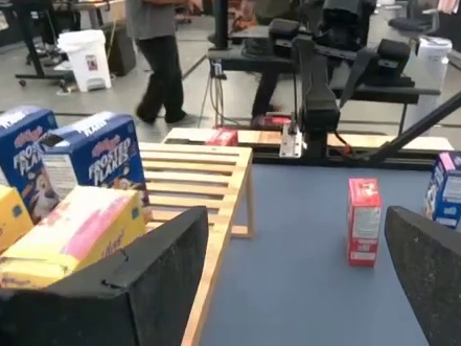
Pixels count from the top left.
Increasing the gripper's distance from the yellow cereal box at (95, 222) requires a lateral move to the right.
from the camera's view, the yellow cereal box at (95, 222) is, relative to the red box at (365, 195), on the left.
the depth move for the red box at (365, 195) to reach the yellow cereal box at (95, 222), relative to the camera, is closer
